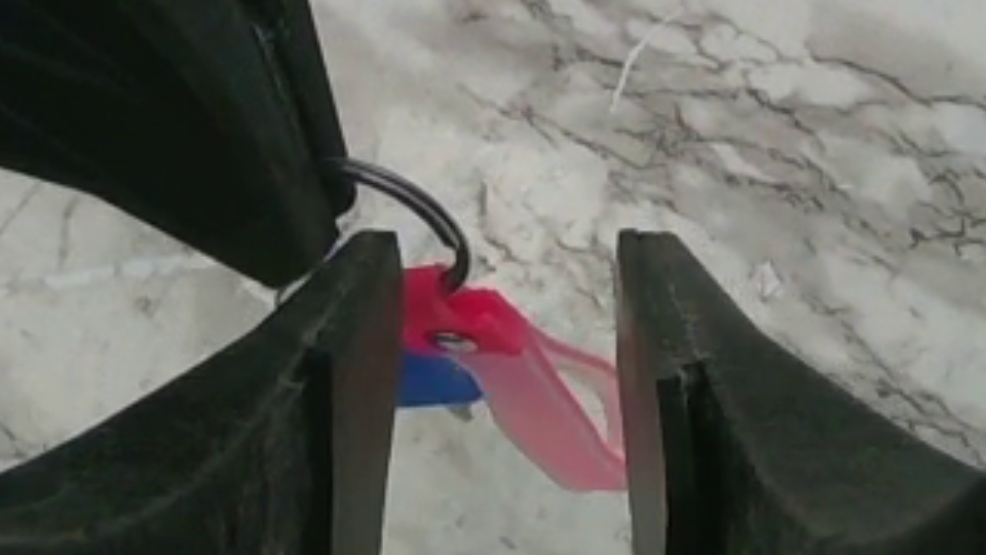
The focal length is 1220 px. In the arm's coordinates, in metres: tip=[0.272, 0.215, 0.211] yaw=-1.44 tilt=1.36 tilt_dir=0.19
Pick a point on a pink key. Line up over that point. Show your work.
Pink key: at (519, 365)
Spot straight below the gripper: (708, 501)
Gap right in the image ≈ -0.009 m
Gap up in the image ≈ -0.003 m
Image right, in the arm's axes = (cos(yaw), sin(yaw)) = (cos(-1.44), sin(-1.44)) = (0.130, -0.991)
Image up, in the arm's axes = (-sin(yaw), cos(yaw)) = (0.991, 0.130)
Move = gap right * image right + gap up * image up = -0.009 * (0.130, -0.991) + (-0.003) * (0.991, 0.130) = (-0.004, 0.009) m
Goal = tip + move = (0.272, 0.215) + (-0.004, 0.009) = (0.268, 0.224) m
Length of the move = sqrt((-0.004)^2 + 0.009^2) = 0.010 m
Lined up to begin with (within 0.02 m)? 0.010 < 0.02, so yes
